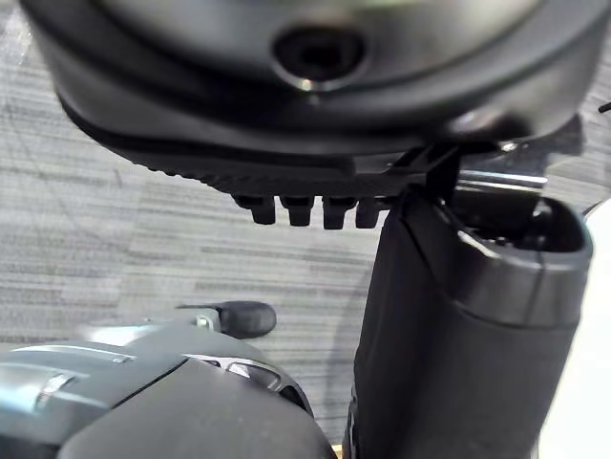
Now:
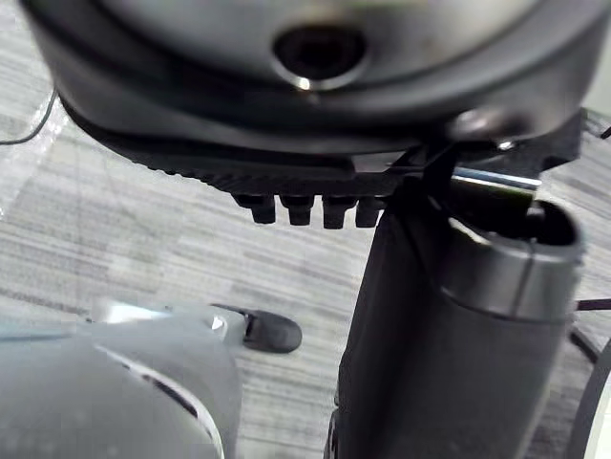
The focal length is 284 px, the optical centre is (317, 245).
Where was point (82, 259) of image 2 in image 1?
[33, 288]
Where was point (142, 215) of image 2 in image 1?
[85, 231]
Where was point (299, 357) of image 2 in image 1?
[276, 336]
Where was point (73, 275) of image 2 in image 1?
[27, 306]
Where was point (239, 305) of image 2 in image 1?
[206, 301]
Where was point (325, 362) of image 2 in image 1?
[303, 336]
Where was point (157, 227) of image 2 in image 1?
[103, 239]
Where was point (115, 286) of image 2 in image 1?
[73, 307]
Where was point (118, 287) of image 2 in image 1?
[77, 308]
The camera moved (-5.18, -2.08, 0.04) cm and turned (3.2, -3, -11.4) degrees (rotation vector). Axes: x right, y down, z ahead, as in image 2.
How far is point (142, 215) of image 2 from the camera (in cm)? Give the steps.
In image 1: (85, 231)
Lens distortion: small
Corrected for the turn = (85, 231) rotated by (-3.2, 3, 11.4) degrees = (115, 205)
Parallax in x = 115 - 142 = -27 px
Pixels from centre = 115 - 317 = -202 px
Depth = (focal length * move right - pixels from centre * move ahead) / parallax = (284 * (-5.18) - (-202) * 0.04) / (-27) = (-1471.12 - (-8.08)) / (-27) = -1463.04 / (-27) = 54.2 cm
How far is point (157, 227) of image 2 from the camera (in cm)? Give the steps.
In image 1: (103, 239)
Lens distortion: small
Corrected for the turn = (103, 239) rotated by (-3.2, 3, 11.4) degrees = (130, 216)
Parallax in x = 130 - 157 = -27 px
Pixels from centre = 130 - 317 = -187 px
Depth = (focal length * move right - pixels from centre * move ahead) / parallax = (284 * (-5.18) - (-187) * 0.04) / (-27) = (-1471.12 - (-7.48)) / (-27) = -1463.64 / (-27) = 54.2 cm
